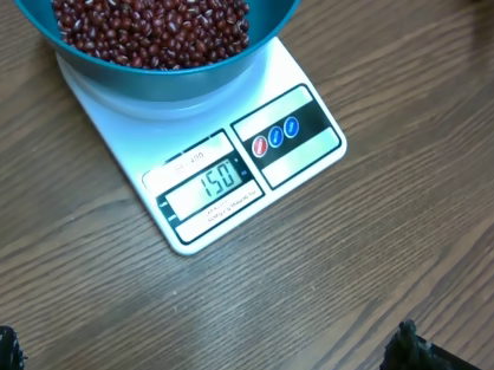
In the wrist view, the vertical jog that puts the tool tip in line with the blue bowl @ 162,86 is 4.3cm up.
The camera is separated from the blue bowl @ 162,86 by 20.7cm.
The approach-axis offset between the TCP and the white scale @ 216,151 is 18.8cm.
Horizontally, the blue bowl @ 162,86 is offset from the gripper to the left.
